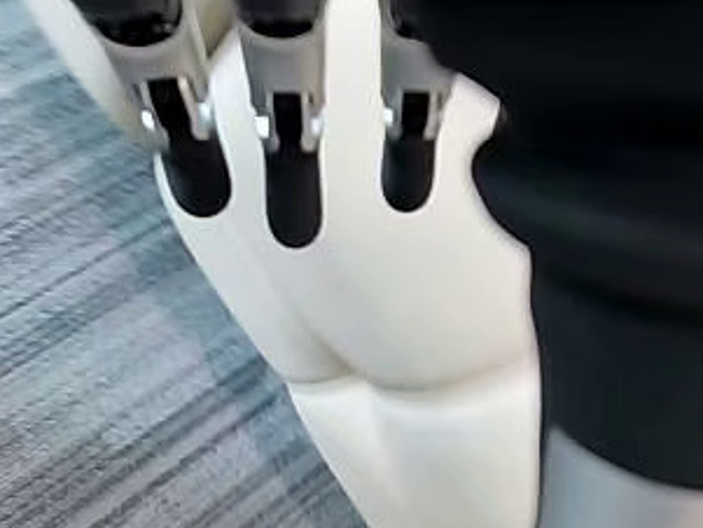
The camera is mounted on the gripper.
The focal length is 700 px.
What is the direct line distance between the spot at pixel (162,61) and the spot at pixel (8,19) in cm? Roughly is fine.
Answer:
roughly 60 cm
Which of the spot at pixel (272,496) and the spot at pixel (608,358) is at the front, depth-wise?
Answer:
the spot at pixel (608,358)
Find the real distance, not the image one, between the spot at pixel (608,358) and the spot at pixel (608,61). Give it in cm. Roughly is fine.
Answer:
roughly 3 cm
Camera distance of the spot at pixel (8,19) in cm? Roughly is fine.
Answer:
roughly 65 cm
Distance from the spot at pixel (188,188) to the spot at pixel (61,498) in cm? Roughly is fine.
Answer:
roughly 48 cm
Is the spot at pixel (61,498) further back in the scene than the spot at pixel (188,188)?
Answer:
yep
Quick one: the spot at pixel (608,61) or the spot at pixel (162,61), which is farther out from the camera?
Answer:
the spot at pixel (162,61)
